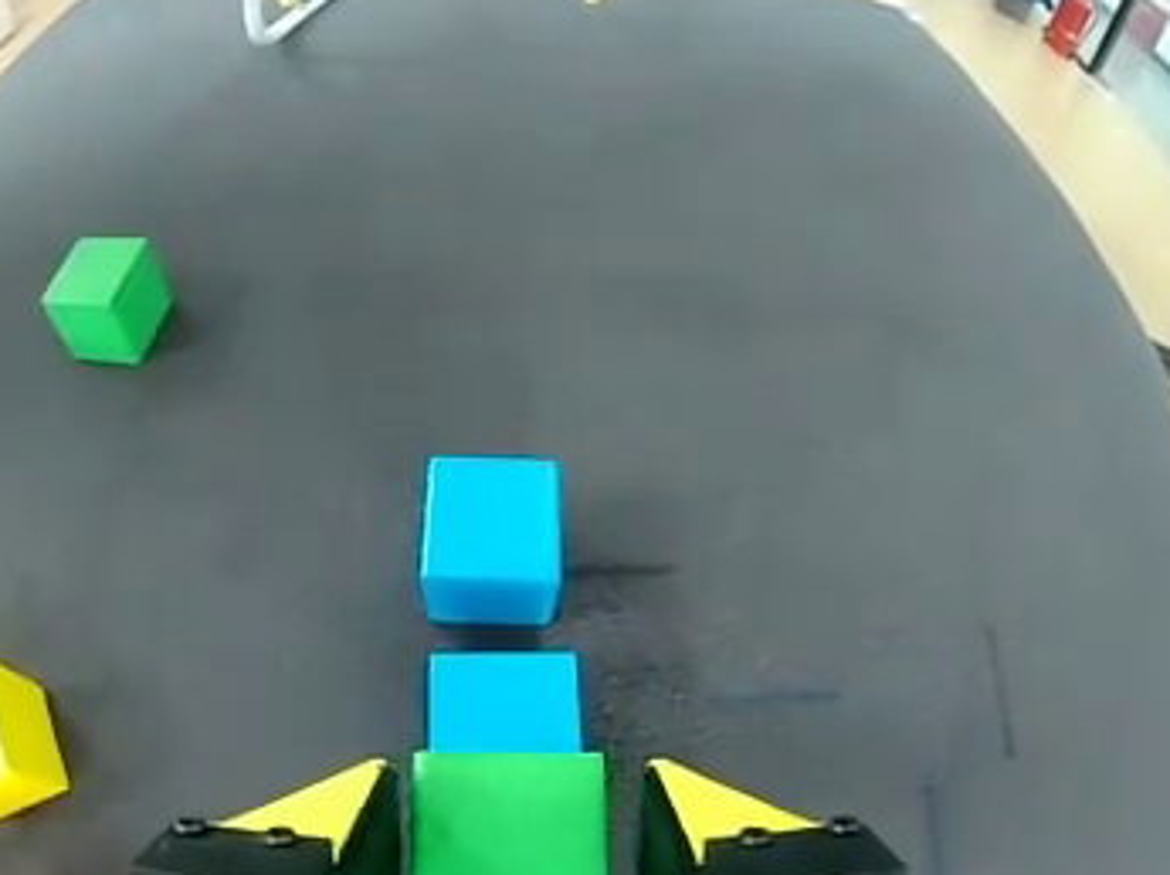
The real width of the end blue cube at 490,568 is roughly 30 mm.
